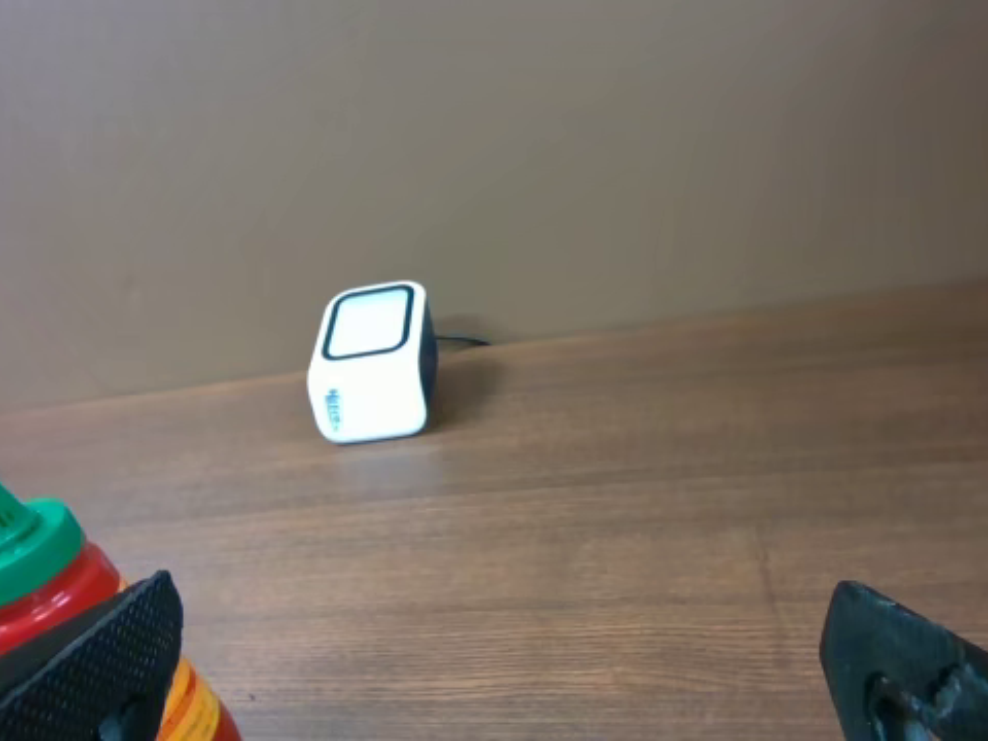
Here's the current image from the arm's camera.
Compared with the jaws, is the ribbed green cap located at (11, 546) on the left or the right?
left
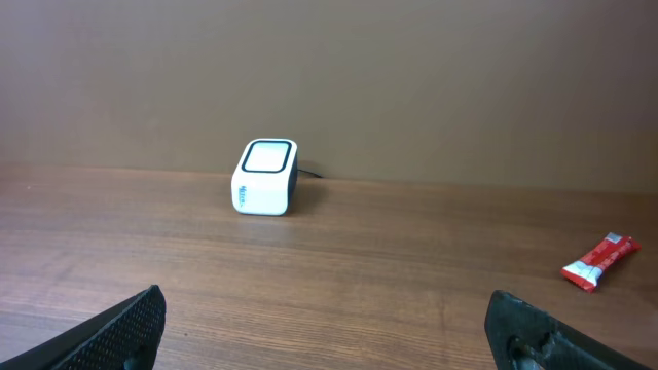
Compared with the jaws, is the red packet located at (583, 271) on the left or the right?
right
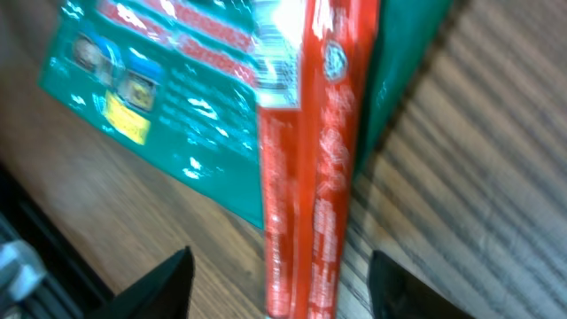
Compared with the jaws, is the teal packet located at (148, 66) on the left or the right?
left
